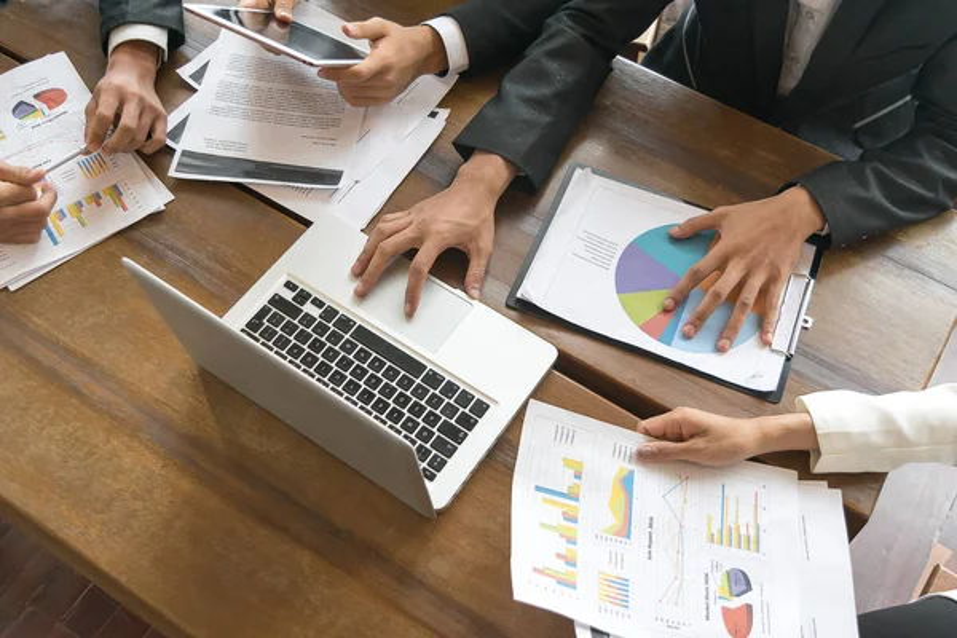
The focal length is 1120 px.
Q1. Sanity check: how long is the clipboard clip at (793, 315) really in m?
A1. 0.10

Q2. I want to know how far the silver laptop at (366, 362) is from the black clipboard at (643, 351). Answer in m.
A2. 0.31

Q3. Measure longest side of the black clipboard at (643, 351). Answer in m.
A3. 0.32

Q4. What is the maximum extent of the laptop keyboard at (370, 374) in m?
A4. 0.26

